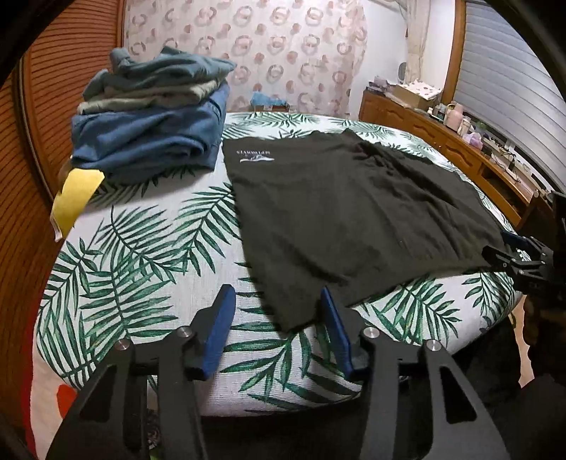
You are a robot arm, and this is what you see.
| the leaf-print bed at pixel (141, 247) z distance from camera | 147 millimeters |
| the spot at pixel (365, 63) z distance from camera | 1526 millimeters |
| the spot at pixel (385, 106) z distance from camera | 1551 millimeters |
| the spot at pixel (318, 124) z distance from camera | 375 millimeters |
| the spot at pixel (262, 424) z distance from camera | 87 millimeters |
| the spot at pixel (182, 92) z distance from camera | 161 millimeters |
